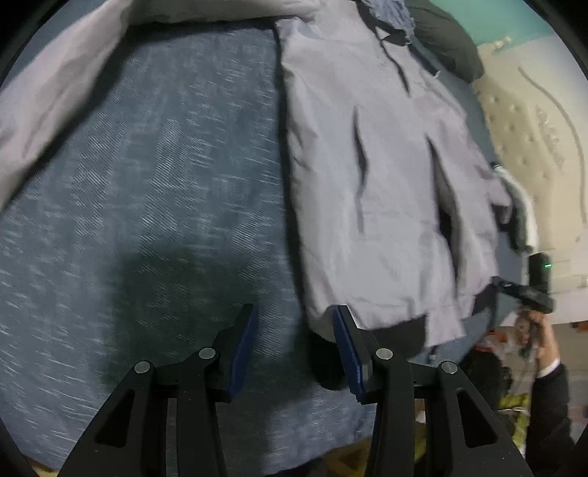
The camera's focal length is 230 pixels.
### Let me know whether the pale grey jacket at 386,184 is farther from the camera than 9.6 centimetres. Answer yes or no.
yes

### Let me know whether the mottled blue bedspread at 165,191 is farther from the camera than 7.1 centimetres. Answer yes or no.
yes

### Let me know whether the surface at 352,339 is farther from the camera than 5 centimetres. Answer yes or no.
yes

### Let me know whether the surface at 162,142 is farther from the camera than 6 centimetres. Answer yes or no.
yes

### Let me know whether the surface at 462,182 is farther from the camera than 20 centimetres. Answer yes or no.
yes

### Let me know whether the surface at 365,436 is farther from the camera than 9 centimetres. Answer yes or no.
yes

